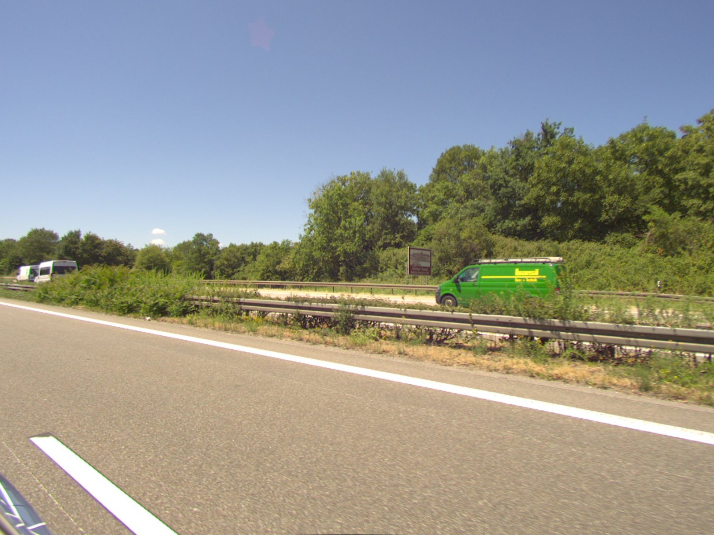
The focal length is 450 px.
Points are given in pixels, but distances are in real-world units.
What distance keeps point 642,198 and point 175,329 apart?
31210 millimetres

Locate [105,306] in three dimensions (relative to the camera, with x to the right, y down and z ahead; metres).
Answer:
(-9.82, 1.51, 17.34)

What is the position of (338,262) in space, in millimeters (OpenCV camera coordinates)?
(-1888, -518, 45247)

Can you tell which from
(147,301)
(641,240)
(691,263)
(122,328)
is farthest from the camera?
(641,240)

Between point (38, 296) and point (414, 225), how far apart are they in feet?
124

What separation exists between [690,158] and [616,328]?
3059 centimetres

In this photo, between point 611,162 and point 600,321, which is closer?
point 600,321

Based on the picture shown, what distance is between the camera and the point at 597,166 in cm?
3189

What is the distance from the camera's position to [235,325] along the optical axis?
12.3 meters

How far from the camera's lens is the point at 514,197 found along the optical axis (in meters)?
35.9

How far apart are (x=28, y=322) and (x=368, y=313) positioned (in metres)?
11.2

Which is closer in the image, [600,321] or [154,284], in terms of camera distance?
[600,321]

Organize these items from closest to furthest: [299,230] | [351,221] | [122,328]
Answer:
[122,328], [351,221], [299,230]

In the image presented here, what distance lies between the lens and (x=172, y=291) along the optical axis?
48.9 ft

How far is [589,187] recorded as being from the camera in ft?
110

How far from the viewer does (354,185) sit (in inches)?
2179

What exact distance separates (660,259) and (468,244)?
41.6 feet

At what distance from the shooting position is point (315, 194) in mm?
56252

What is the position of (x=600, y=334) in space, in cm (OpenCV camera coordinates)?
(365, 97, 671)

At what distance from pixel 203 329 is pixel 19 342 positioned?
12.8ft

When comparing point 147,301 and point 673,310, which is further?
point 147,301

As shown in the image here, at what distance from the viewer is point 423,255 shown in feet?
110

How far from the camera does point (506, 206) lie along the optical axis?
36.2 m
